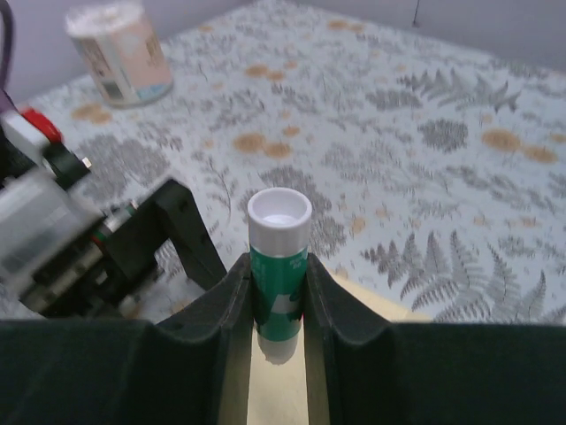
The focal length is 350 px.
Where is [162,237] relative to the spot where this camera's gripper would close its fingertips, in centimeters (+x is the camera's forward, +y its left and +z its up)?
(9.2, 8.3, 0.4)

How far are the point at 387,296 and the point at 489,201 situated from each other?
14.7 cm

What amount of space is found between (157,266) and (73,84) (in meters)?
0.479

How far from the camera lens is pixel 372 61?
529mm

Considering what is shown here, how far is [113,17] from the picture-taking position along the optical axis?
18.15 inches

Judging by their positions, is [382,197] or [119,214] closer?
[119,214]

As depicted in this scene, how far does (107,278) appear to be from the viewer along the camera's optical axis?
234 mm

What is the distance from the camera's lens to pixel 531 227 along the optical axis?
30.6 cm

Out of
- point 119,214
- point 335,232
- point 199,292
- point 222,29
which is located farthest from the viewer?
point 222,29

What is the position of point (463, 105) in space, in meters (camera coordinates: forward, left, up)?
(0.432, -0.226, 0.138)

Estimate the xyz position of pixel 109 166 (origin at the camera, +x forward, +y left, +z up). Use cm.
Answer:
(42.6, 21.5, 6.2)

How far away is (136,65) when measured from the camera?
0.471 meters

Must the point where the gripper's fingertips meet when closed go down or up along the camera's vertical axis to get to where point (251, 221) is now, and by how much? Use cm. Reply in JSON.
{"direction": "up", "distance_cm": 1.8}

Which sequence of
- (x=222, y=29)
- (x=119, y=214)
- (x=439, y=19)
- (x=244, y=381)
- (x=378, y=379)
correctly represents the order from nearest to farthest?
(x=378, y=379) → (x=244, y=381) → (x=119, y=214) → (x=439, y=19) → (x=222, y=29)

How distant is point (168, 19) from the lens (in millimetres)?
694

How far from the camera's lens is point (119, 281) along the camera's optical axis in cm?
24.9

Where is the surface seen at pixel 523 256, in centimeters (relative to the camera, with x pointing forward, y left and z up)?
(28.9, -20.2, -3.4)

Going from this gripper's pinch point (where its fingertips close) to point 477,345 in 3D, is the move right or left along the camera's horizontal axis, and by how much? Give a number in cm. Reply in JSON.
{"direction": "right", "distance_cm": 2.0}

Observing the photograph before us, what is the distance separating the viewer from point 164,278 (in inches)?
12.27

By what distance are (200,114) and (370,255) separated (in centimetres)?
31.3

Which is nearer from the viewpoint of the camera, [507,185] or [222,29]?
[507,185]

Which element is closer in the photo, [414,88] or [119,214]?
[119,214]

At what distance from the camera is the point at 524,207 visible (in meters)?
0.321

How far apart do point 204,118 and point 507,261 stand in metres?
0.388

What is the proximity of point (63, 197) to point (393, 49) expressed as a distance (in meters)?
0.545

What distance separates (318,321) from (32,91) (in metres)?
0.720

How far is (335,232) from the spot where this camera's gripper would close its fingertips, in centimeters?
18.3
